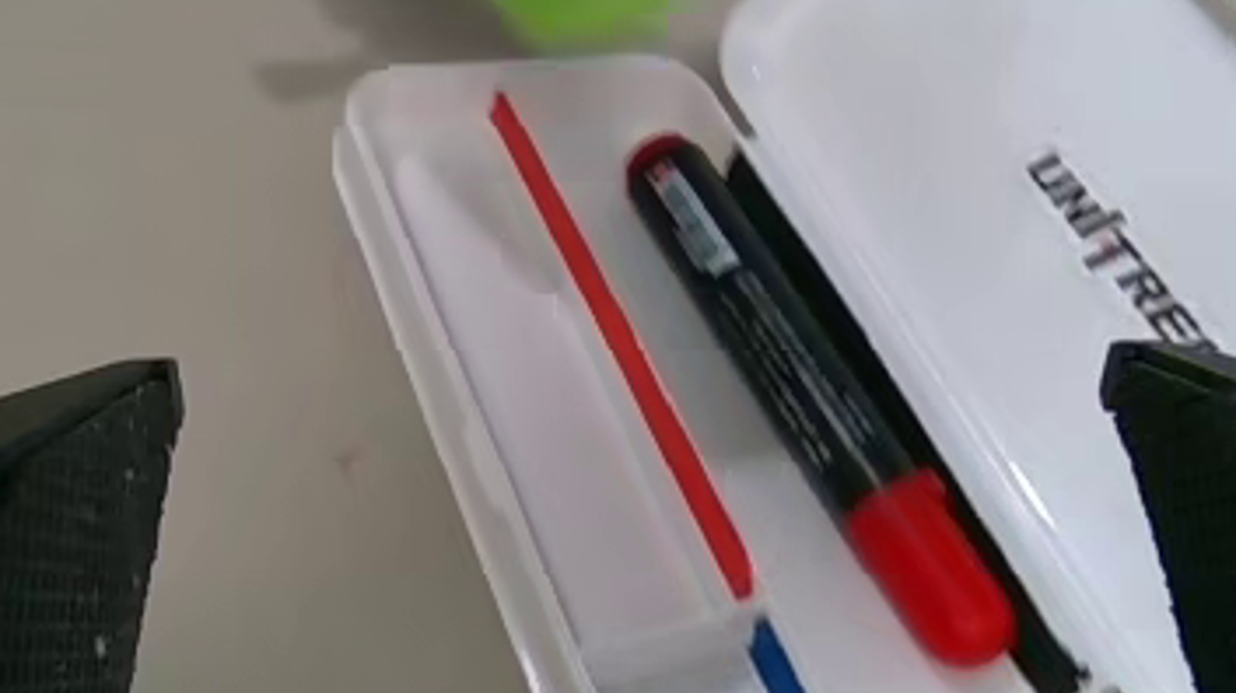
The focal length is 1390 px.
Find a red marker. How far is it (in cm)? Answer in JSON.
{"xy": [894, 512], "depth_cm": 24.5}
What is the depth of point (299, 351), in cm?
26.5
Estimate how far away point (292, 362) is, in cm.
26.4
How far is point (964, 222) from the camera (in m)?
0.27
